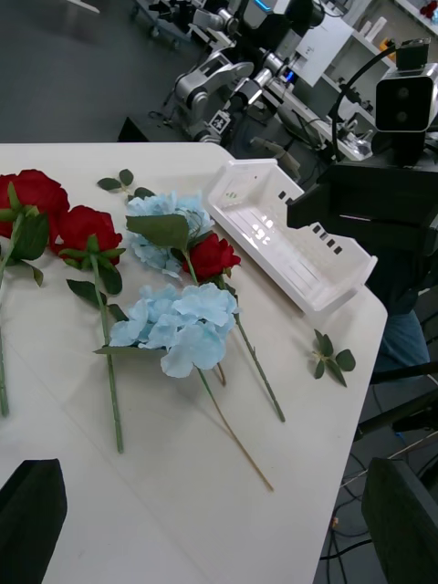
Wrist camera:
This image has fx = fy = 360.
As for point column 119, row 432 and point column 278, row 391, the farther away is point column 278, row 391.
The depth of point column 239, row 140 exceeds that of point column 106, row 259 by 3.200 m.
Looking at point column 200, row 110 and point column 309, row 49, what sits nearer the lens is point column 200, row 110.
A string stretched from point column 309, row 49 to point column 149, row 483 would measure 3.013 m.
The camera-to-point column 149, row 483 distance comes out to 0.362 m.
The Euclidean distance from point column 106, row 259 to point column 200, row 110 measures 1.843 m.
